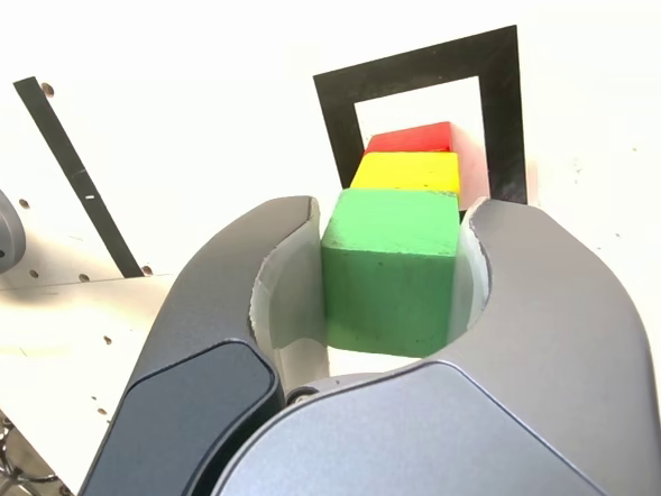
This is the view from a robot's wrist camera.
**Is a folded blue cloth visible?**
no

**Find a thin black strip and give the pixel.**
(74, 174)

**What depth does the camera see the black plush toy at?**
not in frame

